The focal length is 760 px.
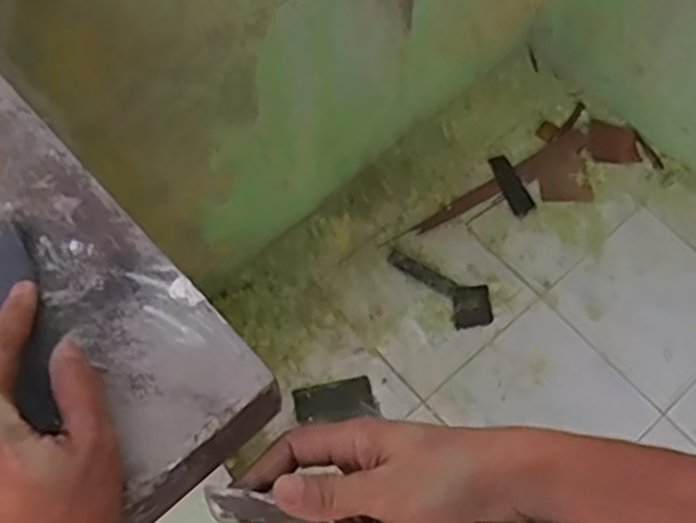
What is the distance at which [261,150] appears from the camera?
3.960ft

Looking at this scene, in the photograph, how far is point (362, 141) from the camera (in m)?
1.430

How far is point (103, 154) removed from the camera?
909 mm

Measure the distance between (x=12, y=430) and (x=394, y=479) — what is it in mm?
179

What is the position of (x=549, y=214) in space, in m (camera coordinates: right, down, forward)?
(0.402, -0.093, 1.510)

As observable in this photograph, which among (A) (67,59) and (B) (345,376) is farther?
(B) (345,376)

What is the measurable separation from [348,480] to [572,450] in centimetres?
11.2

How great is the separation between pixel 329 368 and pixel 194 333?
3.156 feet

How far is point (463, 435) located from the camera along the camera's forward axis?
382mm

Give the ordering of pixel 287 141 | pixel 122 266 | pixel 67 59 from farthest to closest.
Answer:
pixel 287 141
pixel 67 59
pixel 122 266

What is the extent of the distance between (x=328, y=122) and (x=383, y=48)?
0.152 metres

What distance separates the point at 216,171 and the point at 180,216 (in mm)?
93

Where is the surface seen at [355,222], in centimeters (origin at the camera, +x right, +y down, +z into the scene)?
(1.5, -7.4, 147.4)

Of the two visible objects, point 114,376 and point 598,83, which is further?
point 598,83

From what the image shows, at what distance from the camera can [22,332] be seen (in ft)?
1.275

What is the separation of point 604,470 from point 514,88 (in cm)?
137.4

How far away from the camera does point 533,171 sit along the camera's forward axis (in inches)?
61.08

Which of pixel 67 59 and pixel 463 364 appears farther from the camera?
pixel 463 364

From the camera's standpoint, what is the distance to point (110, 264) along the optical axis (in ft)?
1.431

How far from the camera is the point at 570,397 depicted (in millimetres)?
1346

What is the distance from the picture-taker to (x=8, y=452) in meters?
0.343

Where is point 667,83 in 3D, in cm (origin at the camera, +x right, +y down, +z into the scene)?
(59.9, -33.4, 142.1)

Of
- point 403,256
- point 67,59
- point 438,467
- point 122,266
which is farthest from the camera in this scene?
point 403,256
